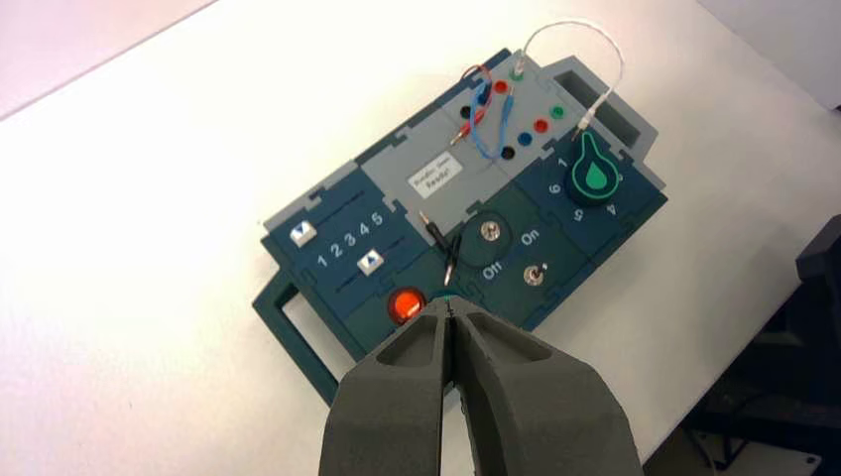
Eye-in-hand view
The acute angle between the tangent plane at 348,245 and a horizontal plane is 1 deg.
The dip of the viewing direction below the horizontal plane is 74 deg.
